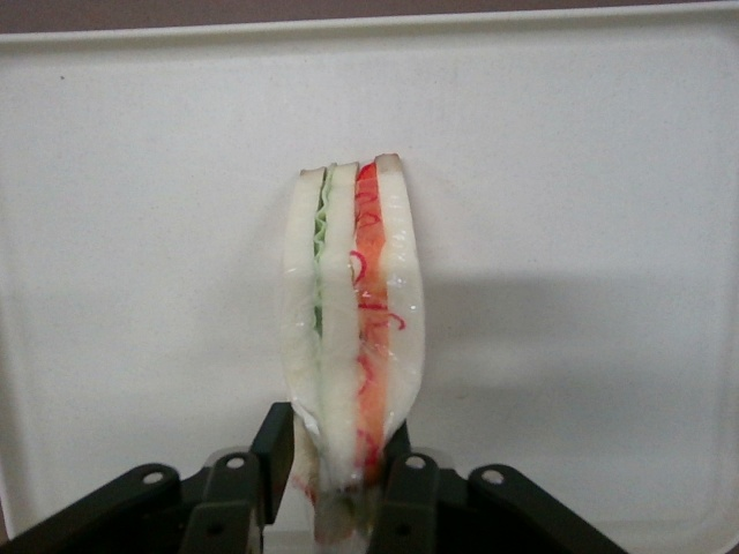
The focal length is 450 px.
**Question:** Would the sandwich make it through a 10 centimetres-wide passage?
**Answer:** yes

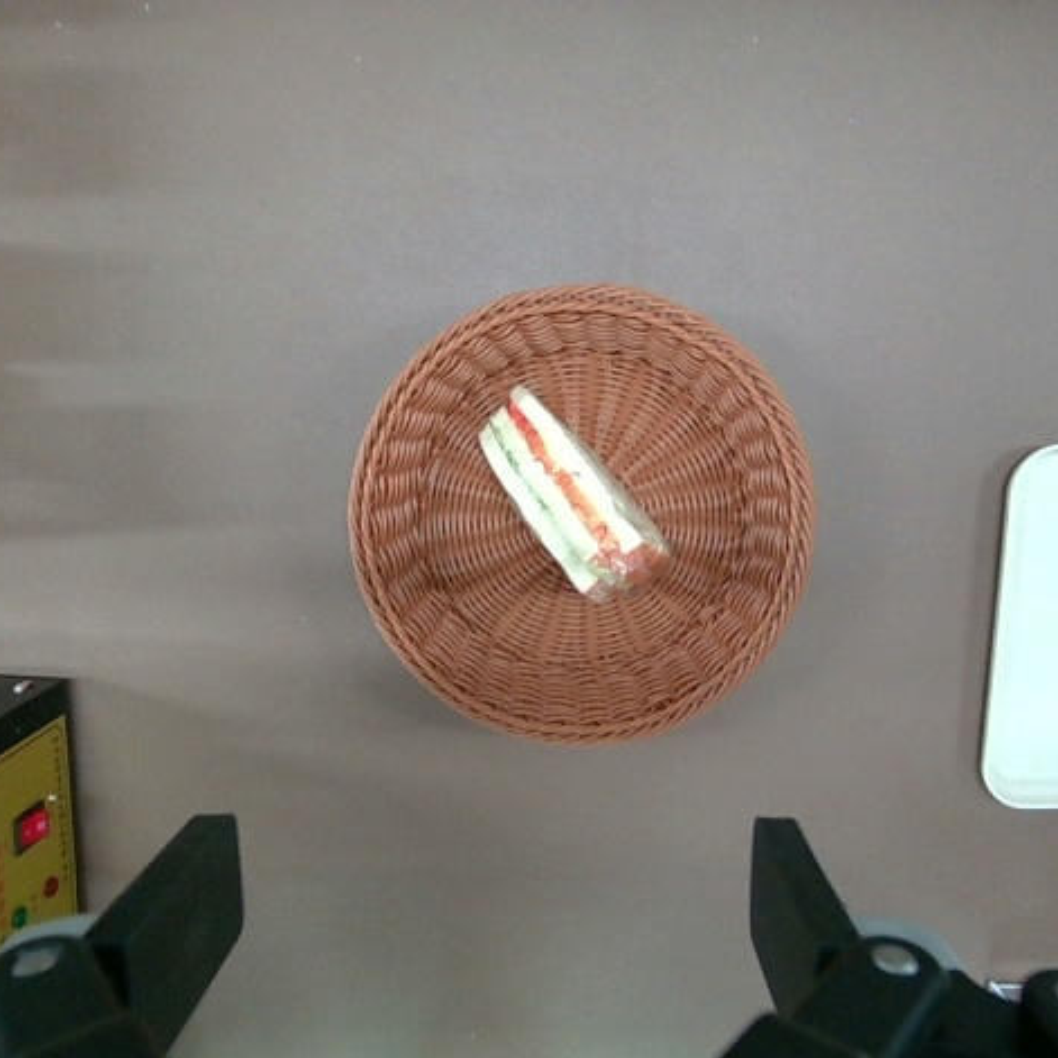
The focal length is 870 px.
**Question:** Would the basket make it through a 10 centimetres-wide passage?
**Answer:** no

